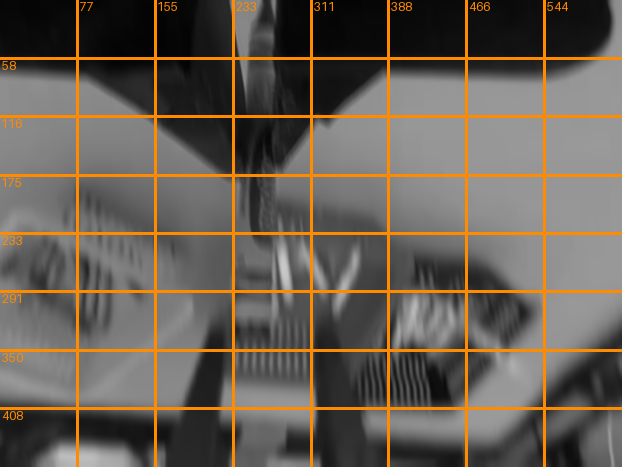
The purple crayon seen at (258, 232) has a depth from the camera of 9.5 cm.
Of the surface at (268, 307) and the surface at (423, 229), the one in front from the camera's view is the surface at (268, 307).
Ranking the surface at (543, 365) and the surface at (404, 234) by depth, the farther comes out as the surface at (543, 365).
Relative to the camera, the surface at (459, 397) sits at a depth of 37.5 cm.
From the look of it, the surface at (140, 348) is 29.4 cm from the camera.
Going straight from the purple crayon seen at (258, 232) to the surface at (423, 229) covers 24.0 cm.
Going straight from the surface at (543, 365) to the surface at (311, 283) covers 28.0 cm.
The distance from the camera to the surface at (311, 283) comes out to 34.0 cm.
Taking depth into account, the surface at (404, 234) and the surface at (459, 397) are 17.0 cm apart.
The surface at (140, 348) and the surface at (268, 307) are 23.7 cm apart.
